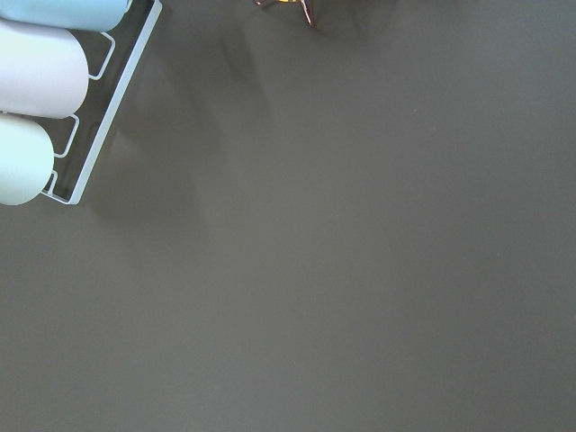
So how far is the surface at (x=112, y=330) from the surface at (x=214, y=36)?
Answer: 31.7 centimetres
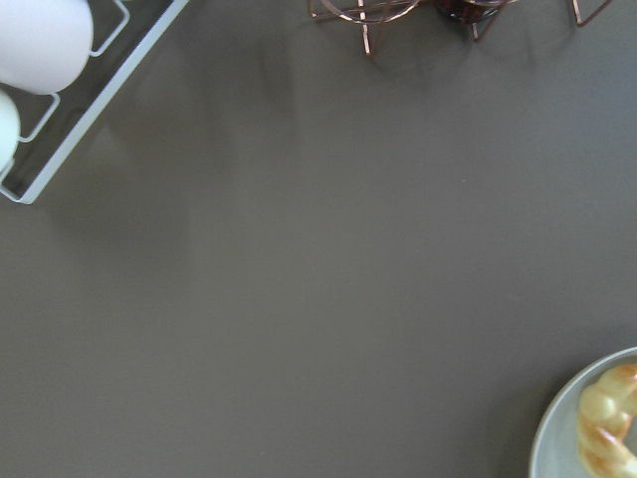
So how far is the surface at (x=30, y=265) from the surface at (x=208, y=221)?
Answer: 14.8 centimetres
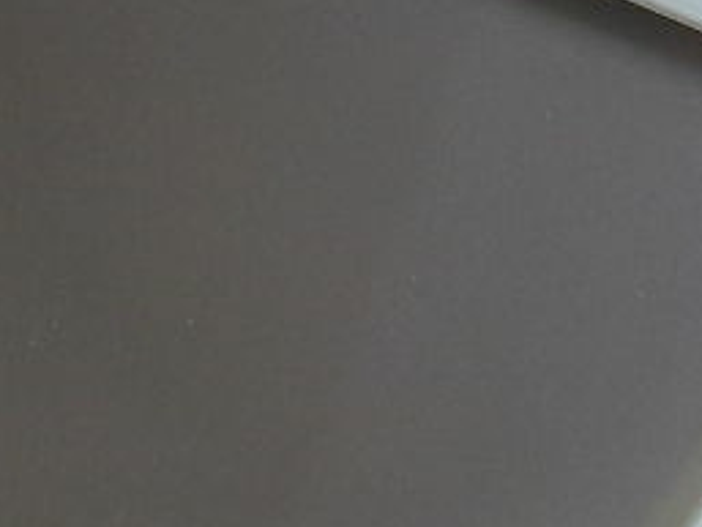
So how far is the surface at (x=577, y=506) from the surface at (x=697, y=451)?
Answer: 4.2 centimetres
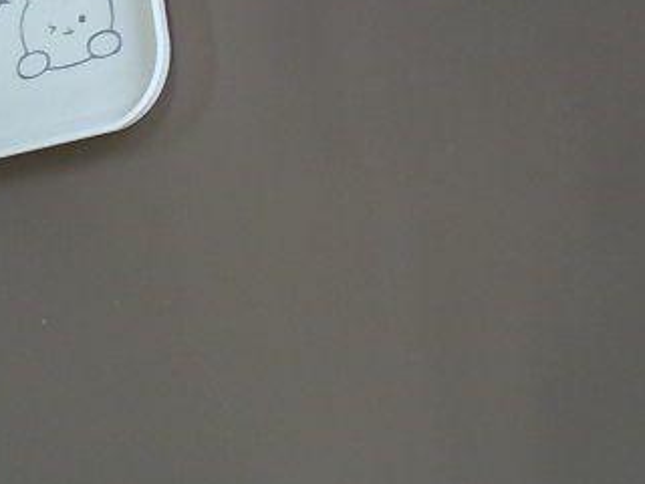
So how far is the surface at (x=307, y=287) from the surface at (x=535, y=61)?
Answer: 12.6 centimetres
